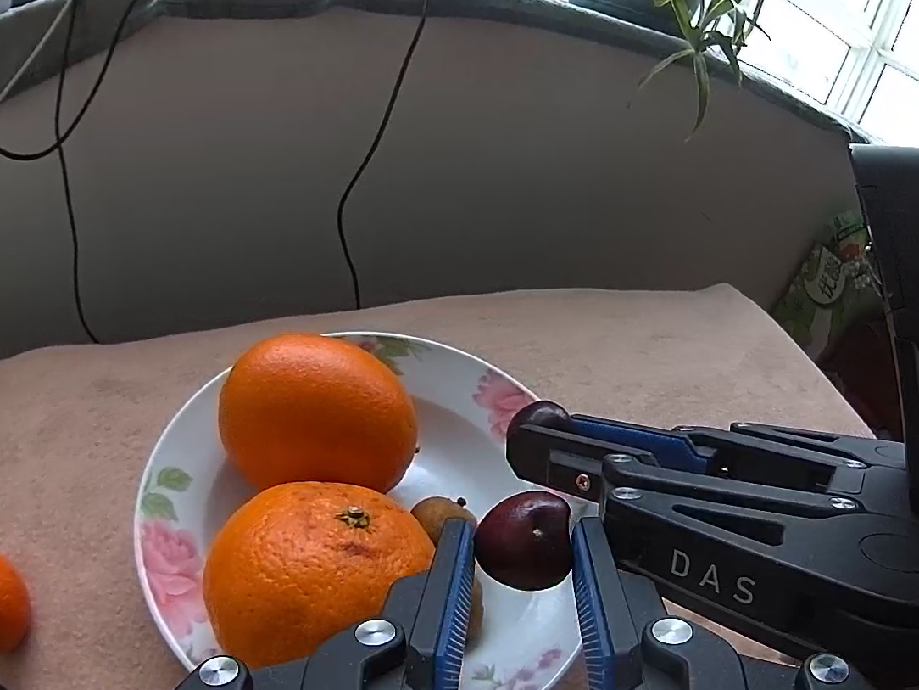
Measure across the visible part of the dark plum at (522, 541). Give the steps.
Actual size ≈ 2.3 cm
Opposite edges: (519, 493), (526, 591)
Apparent size = sqrt((526 - 519)^2 + (591 - 493)^2) = 98 px
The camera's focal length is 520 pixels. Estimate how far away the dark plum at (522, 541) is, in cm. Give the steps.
Depth = focal length * actual size / apparent size = 520 * 2.3 / 98 = 12.2 cm
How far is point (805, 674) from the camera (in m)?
0.064
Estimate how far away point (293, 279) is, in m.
0.395
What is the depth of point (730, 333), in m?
0.388
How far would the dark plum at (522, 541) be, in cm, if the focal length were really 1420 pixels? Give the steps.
Depth = focal length * actual size / apparent size = 1420 * 2.3 / 98 = 33.3 cm
